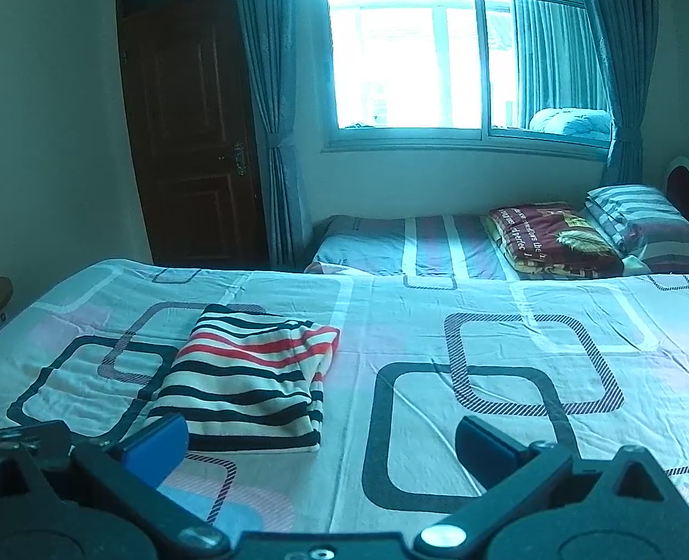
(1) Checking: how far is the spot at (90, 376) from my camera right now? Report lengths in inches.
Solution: 23.2 in
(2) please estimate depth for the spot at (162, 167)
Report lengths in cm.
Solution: 234.3 cm
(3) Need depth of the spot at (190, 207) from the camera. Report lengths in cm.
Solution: 241.8 cm
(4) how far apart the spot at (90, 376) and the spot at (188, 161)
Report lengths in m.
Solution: 1.991 m
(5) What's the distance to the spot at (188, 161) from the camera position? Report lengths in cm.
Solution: 230.4 cm
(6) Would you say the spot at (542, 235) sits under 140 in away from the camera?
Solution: Yes
